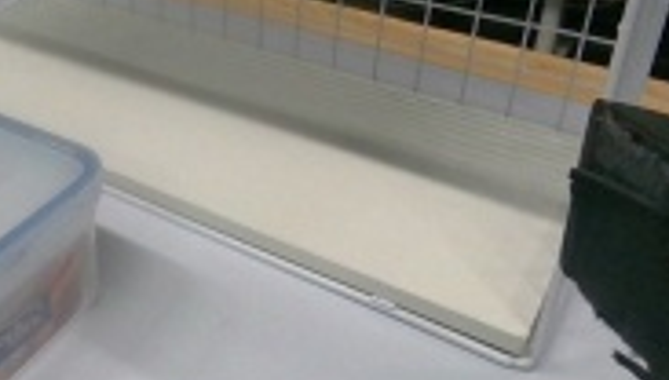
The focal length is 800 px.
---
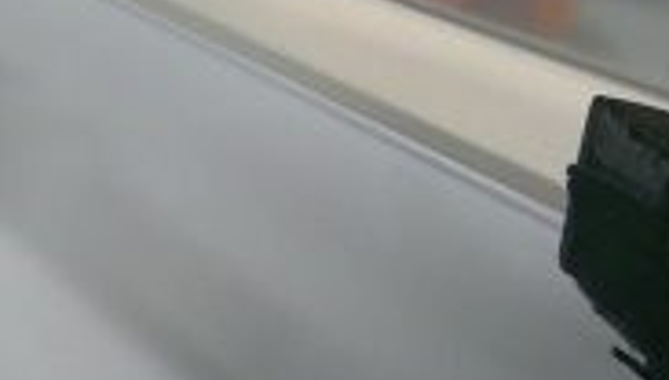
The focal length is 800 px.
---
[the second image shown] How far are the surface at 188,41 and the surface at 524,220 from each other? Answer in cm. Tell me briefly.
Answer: About 11.5 centimetres apart.
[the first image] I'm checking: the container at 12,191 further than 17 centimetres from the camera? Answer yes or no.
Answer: Yes
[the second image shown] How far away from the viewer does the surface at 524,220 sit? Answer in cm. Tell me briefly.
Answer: That's 20.1 centimetres.
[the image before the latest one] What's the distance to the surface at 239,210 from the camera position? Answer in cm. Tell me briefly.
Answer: About 36.5 centimetres.
